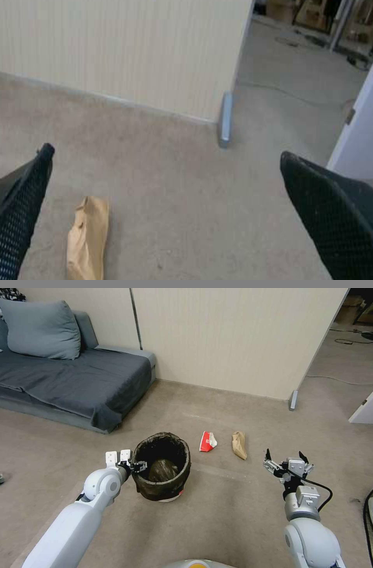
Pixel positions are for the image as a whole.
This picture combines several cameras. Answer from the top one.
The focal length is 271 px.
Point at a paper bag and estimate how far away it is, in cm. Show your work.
Position in the image: (88, 249)
Opposite edges: (66, 250), (105, 253)
Size in the image = √((105 - 66)² + (253 - 250)²) = 39 px
True size ≈ 7.7 cm
Depth = focal length · true size / size in the image = 271 · 7.7 / 39 = 53.5 cm
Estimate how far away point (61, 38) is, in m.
1.015
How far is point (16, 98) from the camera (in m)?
0.979
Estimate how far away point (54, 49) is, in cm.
103.3
